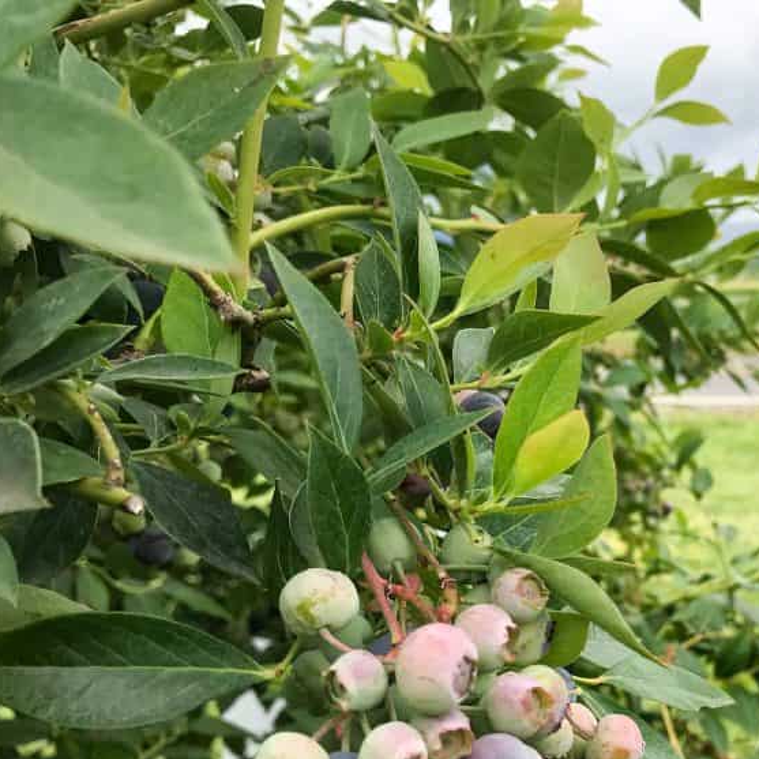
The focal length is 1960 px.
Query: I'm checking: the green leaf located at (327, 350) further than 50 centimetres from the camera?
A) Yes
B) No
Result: B
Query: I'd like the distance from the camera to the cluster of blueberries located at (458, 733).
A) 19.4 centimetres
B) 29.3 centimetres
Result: B
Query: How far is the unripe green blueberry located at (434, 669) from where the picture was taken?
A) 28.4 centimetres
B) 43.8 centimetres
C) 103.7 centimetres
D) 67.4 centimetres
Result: A
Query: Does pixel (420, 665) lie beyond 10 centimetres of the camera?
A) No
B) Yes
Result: B
